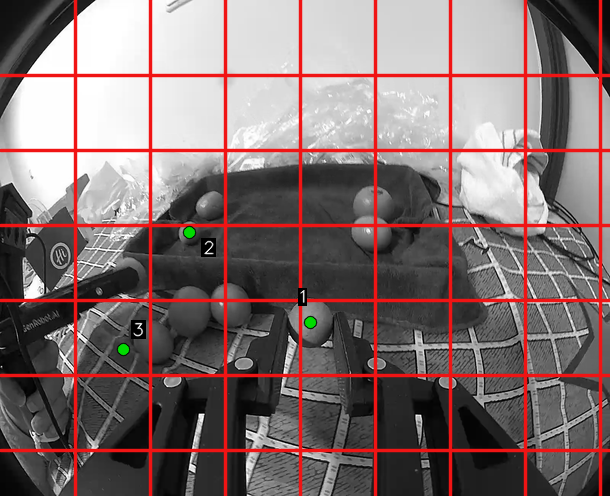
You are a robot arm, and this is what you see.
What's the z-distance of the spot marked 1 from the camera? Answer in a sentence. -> The picture puts the spot marked 1 at a depth of 10.9 cm.
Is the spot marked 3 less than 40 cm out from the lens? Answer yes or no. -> Yes.
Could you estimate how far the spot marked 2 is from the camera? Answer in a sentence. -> The picture puts the spot marked 2 at a depth of 25.1 cm.
